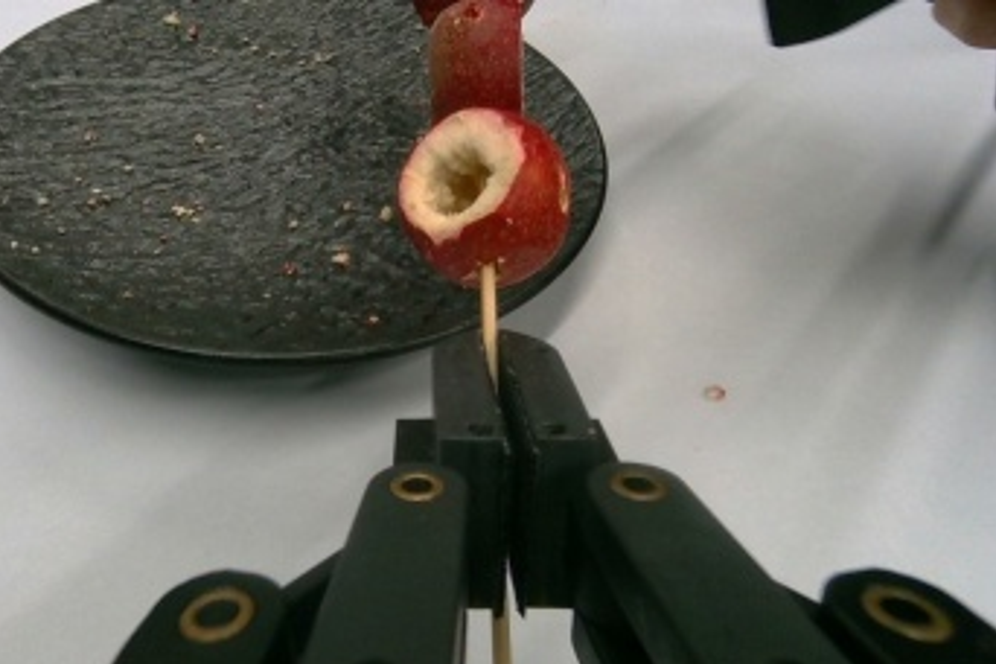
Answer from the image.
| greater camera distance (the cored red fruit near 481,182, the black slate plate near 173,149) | The black slate plate |
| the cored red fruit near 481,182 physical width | 2.7 centimeters |
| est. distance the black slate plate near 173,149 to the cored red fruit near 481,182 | 15.6 centimeters |
